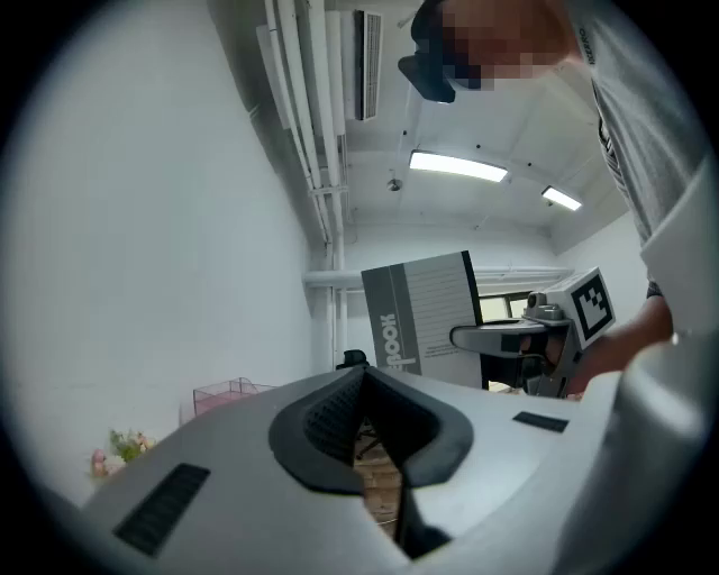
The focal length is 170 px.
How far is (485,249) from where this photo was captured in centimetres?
247.0

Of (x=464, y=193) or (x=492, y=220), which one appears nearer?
(x=464, y=193)

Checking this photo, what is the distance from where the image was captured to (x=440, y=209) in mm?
2483

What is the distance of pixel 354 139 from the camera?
4.844 ft

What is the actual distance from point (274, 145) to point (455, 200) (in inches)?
98.69

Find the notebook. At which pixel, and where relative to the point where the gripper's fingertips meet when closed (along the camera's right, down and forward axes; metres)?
(433, 319), offset (0.078, -0.012, 0.078)

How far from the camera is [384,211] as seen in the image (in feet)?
8.315

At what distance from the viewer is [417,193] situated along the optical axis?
2192 mm

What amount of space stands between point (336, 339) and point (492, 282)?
2641 millimetres

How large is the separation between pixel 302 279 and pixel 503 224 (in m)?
3.801

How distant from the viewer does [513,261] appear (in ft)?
7.976

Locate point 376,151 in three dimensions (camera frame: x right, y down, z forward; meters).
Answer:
(0.185, -1.444, 1.551)

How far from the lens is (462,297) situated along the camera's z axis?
7.10 inches

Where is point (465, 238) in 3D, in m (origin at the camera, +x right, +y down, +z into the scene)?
(1.774, -0.767, 2.523)

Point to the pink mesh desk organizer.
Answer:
[230, 396]

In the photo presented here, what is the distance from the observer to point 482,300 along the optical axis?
8.413 ft

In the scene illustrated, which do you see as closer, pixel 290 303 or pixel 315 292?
pixel 290 303

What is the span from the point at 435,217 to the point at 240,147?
108.62 inches

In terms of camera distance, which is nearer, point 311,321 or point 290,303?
point 290,303
